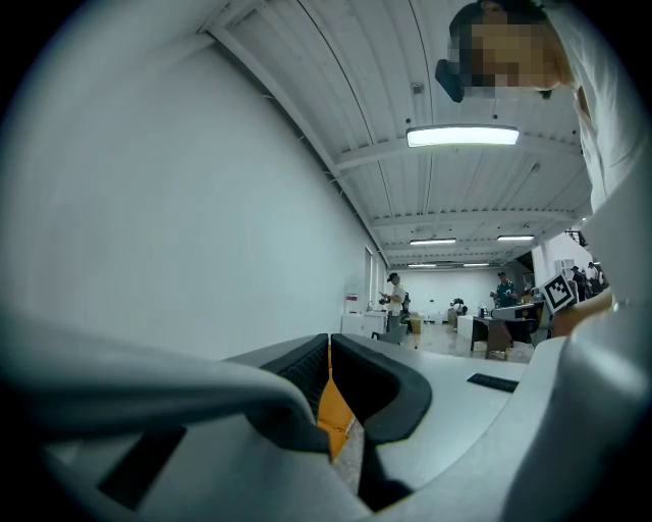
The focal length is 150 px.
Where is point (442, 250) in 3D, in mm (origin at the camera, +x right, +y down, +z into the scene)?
(3195, -265, 3678)

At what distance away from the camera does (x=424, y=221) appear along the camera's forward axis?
2801 mm

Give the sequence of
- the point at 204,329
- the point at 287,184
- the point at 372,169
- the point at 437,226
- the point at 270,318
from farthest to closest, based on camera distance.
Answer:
the point at 437,226
the point at 372,169
the point at 287,184
the point at 270,318
the point at 204,329

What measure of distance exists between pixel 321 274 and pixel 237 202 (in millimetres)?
1139

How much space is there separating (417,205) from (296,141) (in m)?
2.38

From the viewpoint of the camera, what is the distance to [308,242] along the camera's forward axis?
153.7cm

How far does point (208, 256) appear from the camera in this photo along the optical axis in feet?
2.32

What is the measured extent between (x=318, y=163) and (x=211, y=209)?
153.5 cm

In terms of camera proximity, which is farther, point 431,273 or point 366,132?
point 431,273

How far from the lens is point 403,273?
14.499ft

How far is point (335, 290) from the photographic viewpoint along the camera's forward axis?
204.4 centimetres

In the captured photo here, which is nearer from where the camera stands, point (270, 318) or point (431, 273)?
point (270, 318)

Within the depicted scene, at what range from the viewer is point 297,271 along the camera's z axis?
1375 millimetres

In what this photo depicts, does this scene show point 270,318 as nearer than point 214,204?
No

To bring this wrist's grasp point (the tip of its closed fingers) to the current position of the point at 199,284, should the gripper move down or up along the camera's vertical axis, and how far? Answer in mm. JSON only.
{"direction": "down", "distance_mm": 76}

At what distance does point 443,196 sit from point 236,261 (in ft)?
10.16

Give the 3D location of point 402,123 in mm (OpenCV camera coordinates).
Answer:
(810, -1457, 1227)

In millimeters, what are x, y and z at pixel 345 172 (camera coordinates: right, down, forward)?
(262, -1220, 1979)

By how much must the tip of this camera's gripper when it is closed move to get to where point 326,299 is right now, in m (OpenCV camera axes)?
(-0.015, 0.421, 1.707)

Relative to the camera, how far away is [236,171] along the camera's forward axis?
84.6cm

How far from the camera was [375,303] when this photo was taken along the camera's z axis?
3.61m

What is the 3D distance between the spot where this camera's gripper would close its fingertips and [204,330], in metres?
0.91

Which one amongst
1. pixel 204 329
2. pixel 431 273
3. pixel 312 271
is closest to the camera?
pixel 204 329

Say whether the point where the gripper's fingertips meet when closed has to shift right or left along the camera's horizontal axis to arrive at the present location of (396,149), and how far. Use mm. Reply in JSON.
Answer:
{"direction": "right", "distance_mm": 765}

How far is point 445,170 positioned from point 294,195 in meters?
2.11

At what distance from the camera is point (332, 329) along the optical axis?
1908 mm

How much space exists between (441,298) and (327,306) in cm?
394.9
